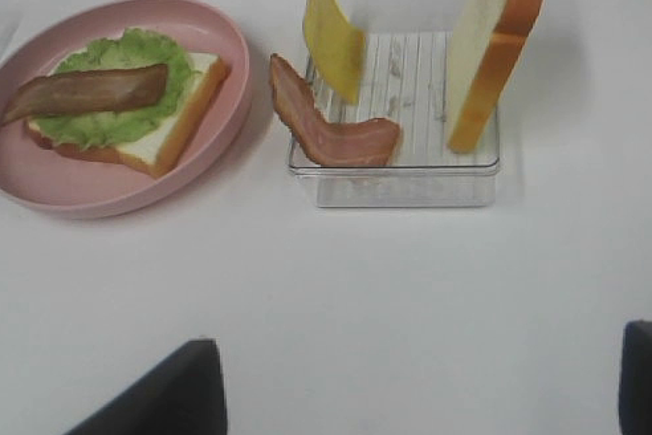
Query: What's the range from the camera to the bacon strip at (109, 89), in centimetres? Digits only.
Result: 48.7
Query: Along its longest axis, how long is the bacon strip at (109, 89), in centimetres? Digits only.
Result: 12.0
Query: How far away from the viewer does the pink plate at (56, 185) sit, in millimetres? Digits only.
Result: 471
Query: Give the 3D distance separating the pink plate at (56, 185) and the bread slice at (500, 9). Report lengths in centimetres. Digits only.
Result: 32.9
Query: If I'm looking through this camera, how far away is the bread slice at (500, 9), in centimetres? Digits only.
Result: 37.5
